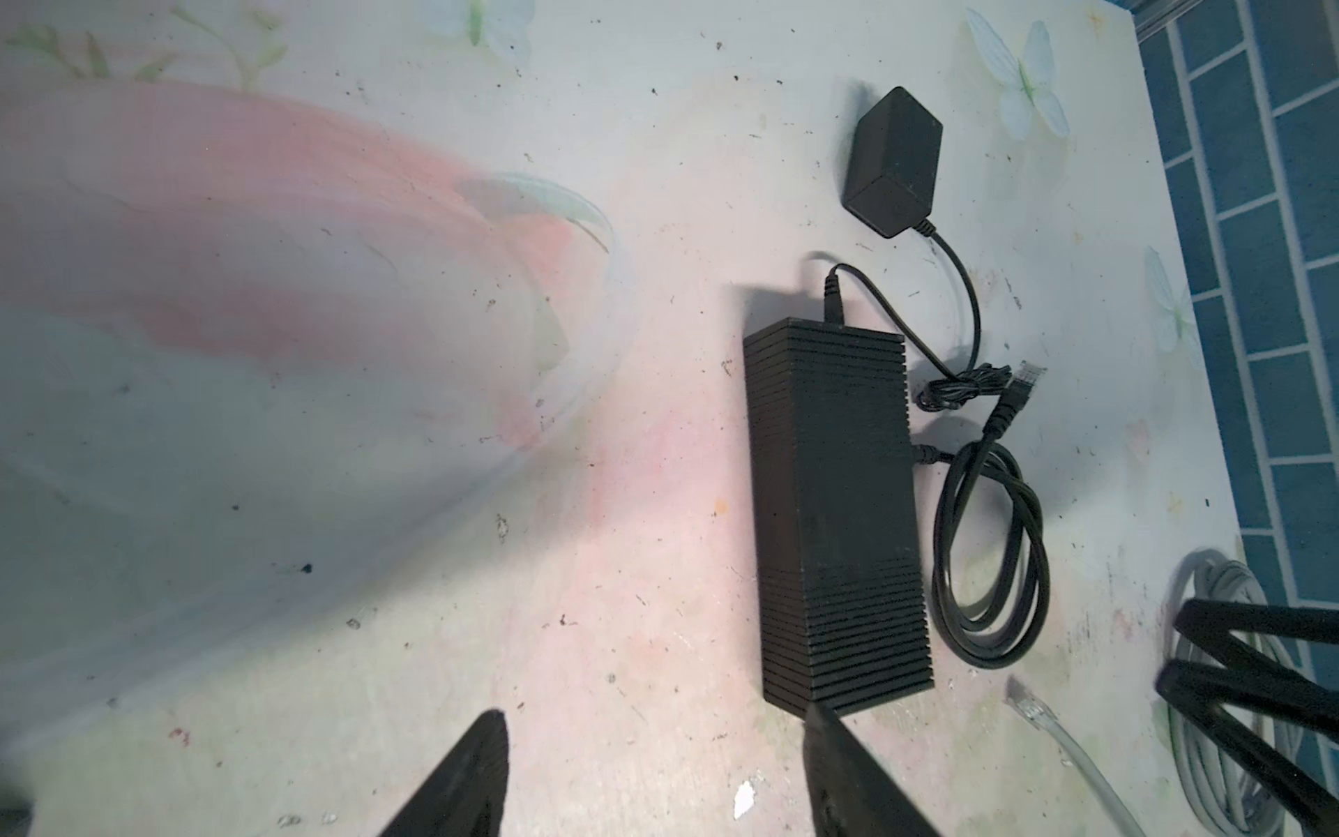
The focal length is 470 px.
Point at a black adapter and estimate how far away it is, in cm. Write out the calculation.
Pixel: (899, 132)
Opposite edges: (851, 154), (936, 170)
Span in the image = √((936 − 851)² + (170 − 154)²) = 86 px
Actual span ≈ 4.1 cm
Distance = focal length × actual span / span in the image = 470 × 4.1 / 86 = 22.4 cm
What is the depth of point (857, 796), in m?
0.066
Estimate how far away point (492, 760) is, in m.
0.082
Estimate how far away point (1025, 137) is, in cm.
31.7
